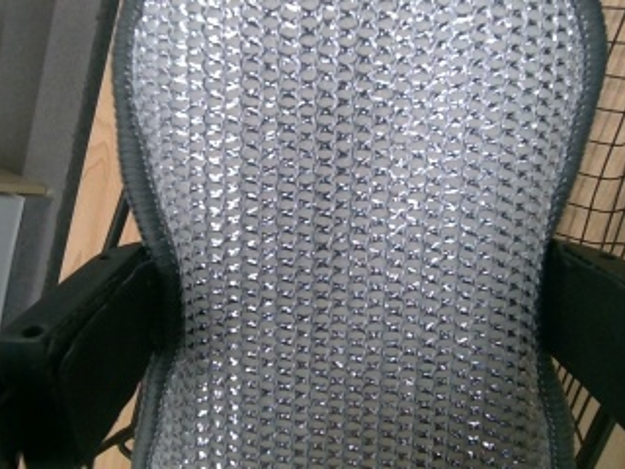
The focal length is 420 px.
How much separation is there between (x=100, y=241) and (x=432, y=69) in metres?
0.28

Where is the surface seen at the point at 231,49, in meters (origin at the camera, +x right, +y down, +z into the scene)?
(-0.014, -0.032, 0.071)

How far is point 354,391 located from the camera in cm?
8.2

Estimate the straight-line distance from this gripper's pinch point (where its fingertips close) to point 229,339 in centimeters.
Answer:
4.2

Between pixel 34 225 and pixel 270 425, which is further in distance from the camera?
pixel 34 225

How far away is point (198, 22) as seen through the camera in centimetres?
7.1

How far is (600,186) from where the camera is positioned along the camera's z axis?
6.90 inches

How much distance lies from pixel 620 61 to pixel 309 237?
0.17 m

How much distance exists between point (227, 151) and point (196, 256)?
0.02 m

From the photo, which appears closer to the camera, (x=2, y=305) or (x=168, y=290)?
(x=168, y=290)

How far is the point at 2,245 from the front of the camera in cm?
112.2

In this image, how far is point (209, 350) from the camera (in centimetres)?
8.1

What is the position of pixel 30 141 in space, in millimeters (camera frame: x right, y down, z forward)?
(-820, -270, 1192)

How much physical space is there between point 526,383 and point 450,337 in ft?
0.07

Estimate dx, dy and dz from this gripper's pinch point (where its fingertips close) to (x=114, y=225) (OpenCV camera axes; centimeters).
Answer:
(-14.4, -1.3, 17.4)

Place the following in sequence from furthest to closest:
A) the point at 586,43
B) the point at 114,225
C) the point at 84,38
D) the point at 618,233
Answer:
the point at 84,38 > the point at 114,225 > the point at 618,233 > the point at 586,43

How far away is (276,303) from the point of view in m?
0.08

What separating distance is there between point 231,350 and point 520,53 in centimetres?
7.5

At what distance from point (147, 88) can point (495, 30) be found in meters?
0.06

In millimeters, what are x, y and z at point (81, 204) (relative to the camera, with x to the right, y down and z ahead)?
(-170, -22, 304)

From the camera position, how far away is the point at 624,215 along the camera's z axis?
171 millimetres

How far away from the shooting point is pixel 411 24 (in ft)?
0.24

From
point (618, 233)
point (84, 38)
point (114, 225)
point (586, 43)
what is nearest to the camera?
point (586, 43)

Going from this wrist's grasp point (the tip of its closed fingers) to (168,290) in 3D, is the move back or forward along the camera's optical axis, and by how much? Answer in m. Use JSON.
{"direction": "back", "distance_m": 0.032}

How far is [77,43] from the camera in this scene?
109.9 centimetres

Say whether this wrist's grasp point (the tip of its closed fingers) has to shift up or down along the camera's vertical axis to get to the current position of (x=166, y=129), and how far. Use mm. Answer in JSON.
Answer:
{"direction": "up", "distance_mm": 25}

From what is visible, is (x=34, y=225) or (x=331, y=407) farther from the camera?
(x=34, y=225)
